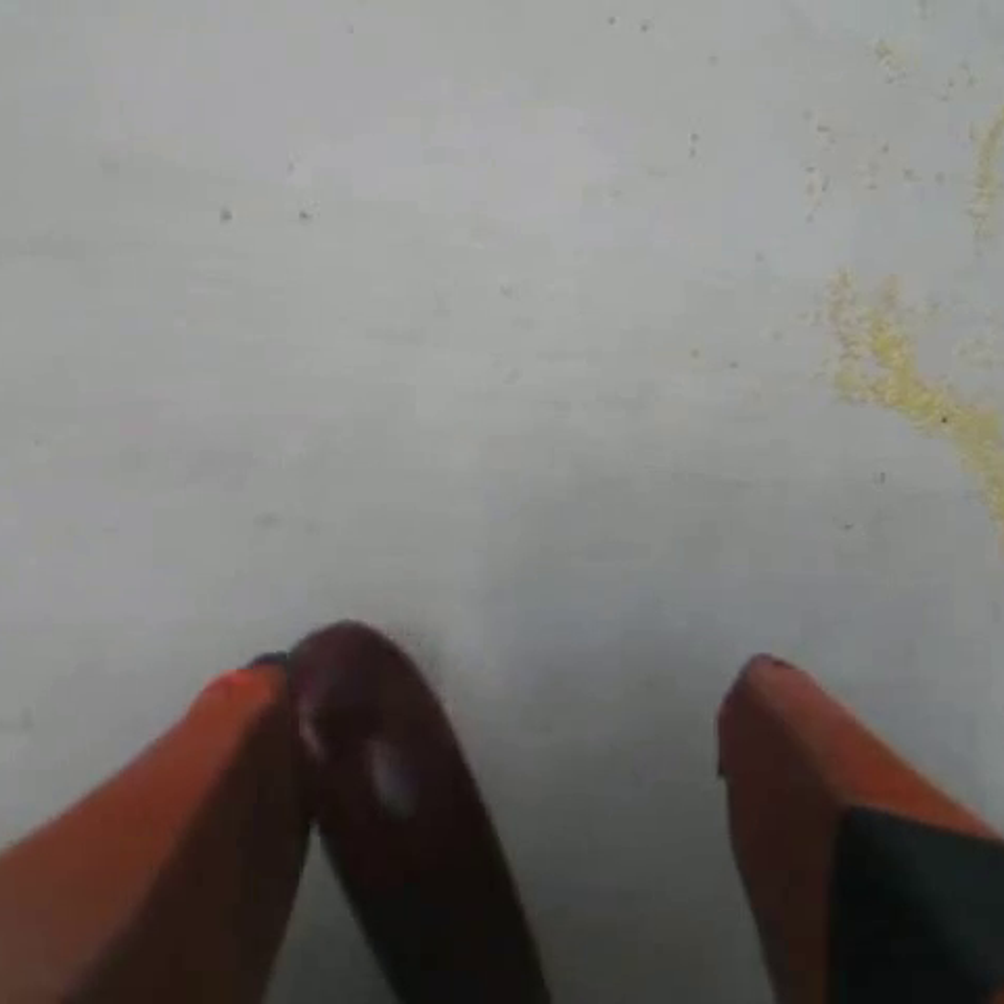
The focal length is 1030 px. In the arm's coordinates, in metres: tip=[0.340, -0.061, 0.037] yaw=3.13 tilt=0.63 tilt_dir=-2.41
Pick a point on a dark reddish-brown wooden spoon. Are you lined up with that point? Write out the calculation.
Dark reddish-brown wooden spoon: at (385, 795)
Going straight down, the gripper lands at: (388, 675)
Error right in the image ≈ -0.016 m
Error up in the image ≈ -0.007 m
Image right, in the arm's axes = (cos(yaw), sin(yaw)) = (cos(3.13), sin(3.13)) = (-1.000, 0.012)
Image up, in the arm's axes = (-sin(yaw), cos(yaw)) = (-0.012, -1.000)
Move = error right × image right + error up × image up = -0.016 × (-1.000, 0.012) + (-0.007) × (-0.012, -1.000) = (0.016, 0.007) m
Goal = tip + move = (0.340, -0.061) + (0.016, 0.007) = (0.356, -0.054) m
Distance to move = √(0.016² + 0.007²) = 0.017 m
Lined up (within 0.02 m)? 0.017 < 0.02, so yes
